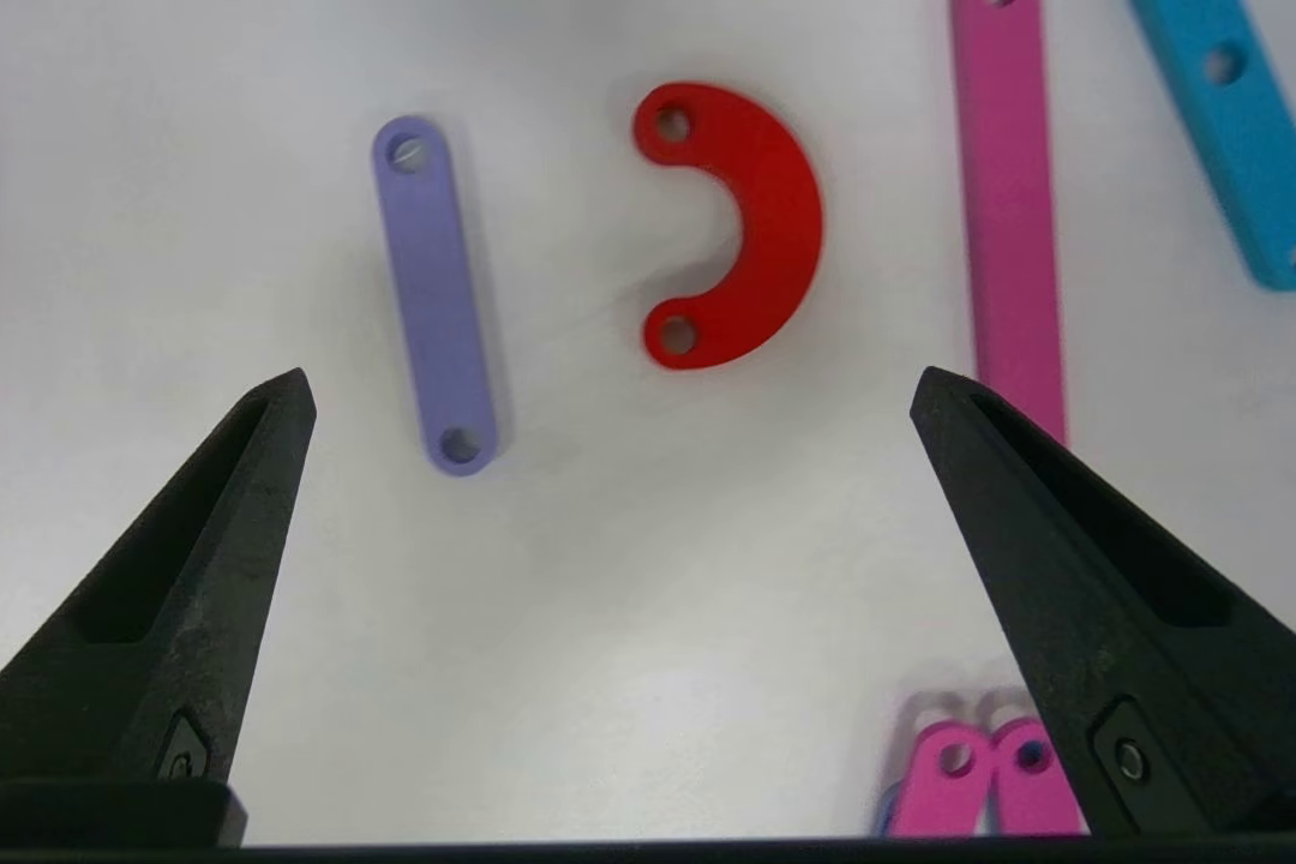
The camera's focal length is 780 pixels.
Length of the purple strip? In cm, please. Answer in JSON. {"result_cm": 8.9}
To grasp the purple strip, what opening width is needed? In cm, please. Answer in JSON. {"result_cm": 1.9}
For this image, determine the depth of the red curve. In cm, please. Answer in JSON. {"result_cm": 18.8}
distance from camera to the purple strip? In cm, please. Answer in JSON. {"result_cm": 19.1}
